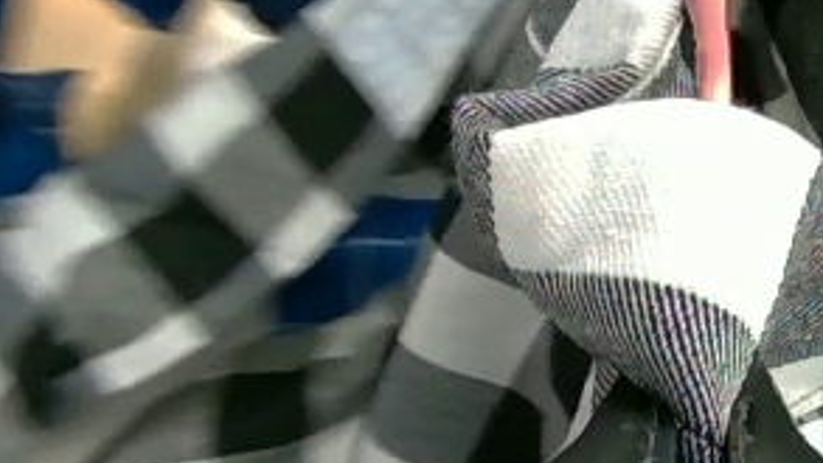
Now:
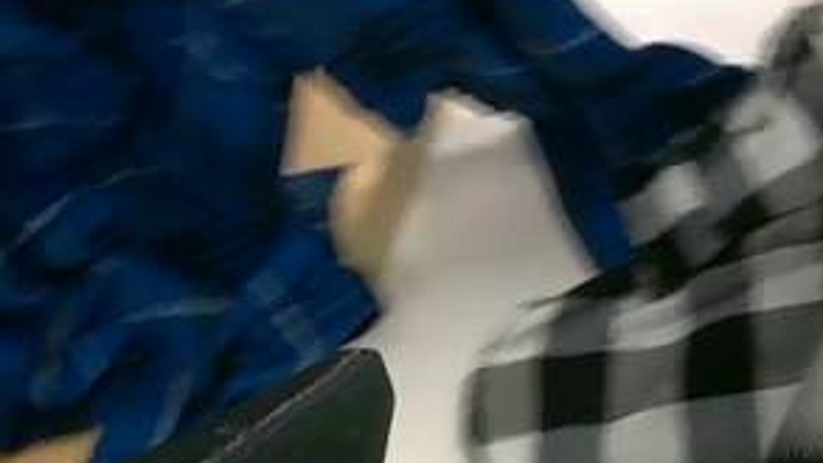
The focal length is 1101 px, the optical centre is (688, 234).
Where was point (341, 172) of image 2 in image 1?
[75, 75]
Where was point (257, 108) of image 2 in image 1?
out of view
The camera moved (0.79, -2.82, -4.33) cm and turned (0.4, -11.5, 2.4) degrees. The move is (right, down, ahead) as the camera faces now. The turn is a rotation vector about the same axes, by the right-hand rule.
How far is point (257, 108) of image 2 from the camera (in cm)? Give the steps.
Match in image 1: out of view, so can't triangulate
Estimated depth ≈ 52.6 cm
